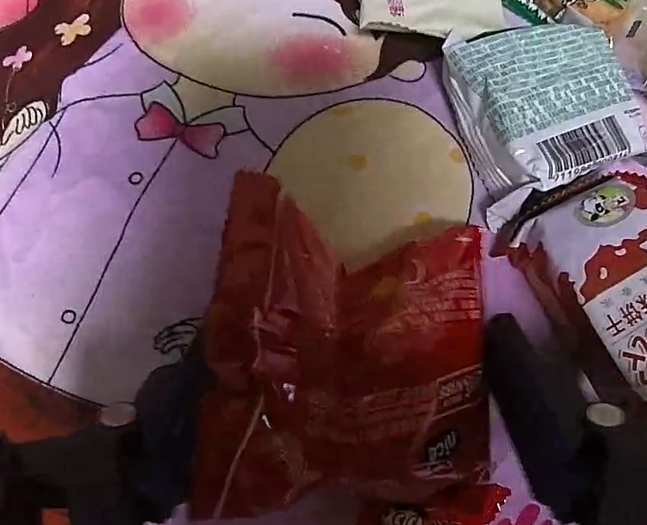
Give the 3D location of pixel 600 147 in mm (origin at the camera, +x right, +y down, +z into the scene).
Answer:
(81, -32, 121)

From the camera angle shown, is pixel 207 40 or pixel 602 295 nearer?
pixel 602 295

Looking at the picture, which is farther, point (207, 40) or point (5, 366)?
point (207, 40)

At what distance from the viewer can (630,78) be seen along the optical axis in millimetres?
162

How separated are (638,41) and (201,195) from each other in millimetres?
187

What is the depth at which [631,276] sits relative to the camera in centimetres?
10.6

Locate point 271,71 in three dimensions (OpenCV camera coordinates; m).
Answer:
(-0.016, -0.057, 0.136)

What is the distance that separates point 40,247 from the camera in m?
0.121

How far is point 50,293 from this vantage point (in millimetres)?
119

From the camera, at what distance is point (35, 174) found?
0.124 m

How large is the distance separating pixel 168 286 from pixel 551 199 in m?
0.110

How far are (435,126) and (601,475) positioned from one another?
0.365 feet

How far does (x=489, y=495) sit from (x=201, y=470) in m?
0.073

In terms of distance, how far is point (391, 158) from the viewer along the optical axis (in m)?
0.136

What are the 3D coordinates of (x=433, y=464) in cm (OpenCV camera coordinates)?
(2.3, 4.5, 9.7)

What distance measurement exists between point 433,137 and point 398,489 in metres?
0.100

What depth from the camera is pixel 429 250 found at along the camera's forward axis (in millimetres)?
116

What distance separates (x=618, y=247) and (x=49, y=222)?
15.9cm

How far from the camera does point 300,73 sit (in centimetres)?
13.7

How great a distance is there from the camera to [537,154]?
0.120 m
